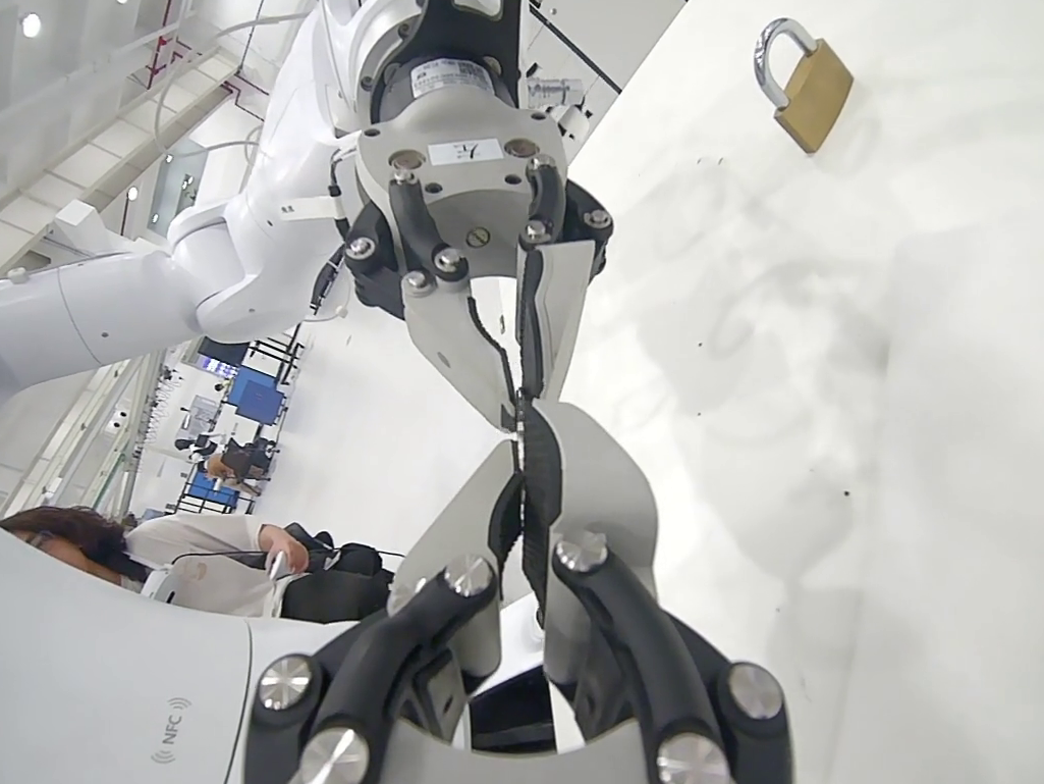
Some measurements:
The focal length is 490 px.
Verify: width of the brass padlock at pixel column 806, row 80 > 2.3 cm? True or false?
True.

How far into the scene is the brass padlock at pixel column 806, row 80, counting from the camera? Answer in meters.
Maybe 0.242 m.

